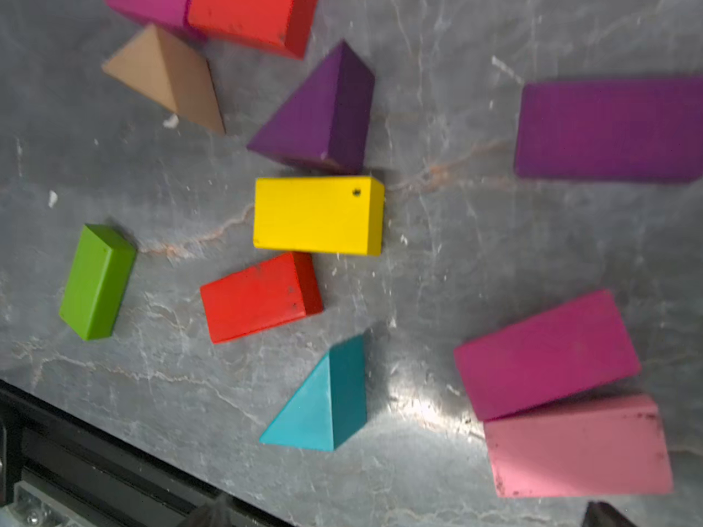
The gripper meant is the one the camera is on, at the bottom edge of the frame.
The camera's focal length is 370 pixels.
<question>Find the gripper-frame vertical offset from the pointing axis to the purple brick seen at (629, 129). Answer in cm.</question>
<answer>up by 8.3 cm</answer>
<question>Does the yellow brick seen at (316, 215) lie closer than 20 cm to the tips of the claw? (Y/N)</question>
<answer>Y</answer>
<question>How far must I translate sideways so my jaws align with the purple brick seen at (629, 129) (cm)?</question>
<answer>right by 7.2 cm</answer>
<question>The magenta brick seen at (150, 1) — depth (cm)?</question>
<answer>~18.7 cm</answer>
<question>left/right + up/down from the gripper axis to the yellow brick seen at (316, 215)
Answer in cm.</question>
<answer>left by 4.1 cm, then up by 5.0 cm</answer>
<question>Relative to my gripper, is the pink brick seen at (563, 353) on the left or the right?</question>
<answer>right</answer>
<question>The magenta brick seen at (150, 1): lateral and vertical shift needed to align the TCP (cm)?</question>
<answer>left by 13.1 cm, then up by 13.4 cm</answer>
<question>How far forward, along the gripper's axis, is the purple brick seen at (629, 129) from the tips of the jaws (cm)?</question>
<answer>~7.1 cm</answer>
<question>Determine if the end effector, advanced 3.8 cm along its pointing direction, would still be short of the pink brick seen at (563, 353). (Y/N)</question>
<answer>Y</answer>
